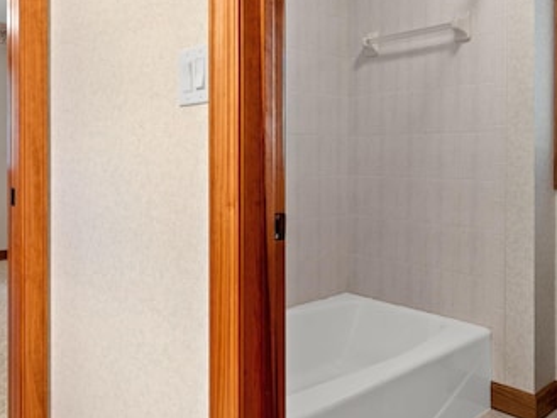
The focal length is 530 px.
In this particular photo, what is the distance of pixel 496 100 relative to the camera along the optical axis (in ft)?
7.64

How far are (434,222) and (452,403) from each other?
0.80m

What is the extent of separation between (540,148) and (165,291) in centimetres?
177

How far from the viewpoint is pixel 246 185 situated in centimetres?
97

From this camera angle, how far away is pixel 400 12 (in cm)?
262

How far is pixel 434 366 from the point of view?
2.08 m

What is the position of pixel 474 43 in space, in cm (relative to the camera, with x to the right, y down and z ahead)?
(86, -74, 239)

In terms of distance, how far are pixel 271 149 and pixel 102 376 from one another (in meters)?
0.82

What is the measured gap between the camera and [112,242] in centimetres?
132

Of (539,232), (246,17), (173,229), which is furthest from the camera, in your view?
(539,232)

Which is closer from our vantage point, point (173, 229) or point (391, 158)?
point (173, 229)

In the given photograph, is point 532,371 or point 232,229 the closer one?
point 232,229

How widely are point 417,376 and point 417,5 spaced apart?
1689 millimetres

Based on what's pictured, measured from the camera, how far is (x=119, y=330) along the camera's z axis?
1.31 metres

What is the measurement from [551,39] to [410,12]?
2.10 feet

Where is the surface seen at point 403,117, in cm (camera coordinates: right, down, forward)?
(61, -46, 267)

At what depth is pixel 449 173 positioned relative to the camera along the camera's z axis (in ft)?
8.29

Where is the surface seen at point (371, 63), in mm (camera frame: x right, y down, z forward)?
(477, -765, 2756)

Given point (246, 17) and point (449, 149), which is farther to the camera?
point (449, 149)

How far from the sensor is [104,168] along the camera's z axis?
133 centimetres

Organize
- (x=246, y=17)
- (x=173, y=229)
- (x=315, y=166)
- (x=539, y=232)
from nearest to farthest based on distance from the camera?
(x=246, y=17) < (x=173, y=229) < (x=539, y=232) < (x=315, y=166)

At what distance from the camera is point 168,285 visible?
1.14 meters

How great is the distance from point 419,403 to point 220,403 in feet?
3.97
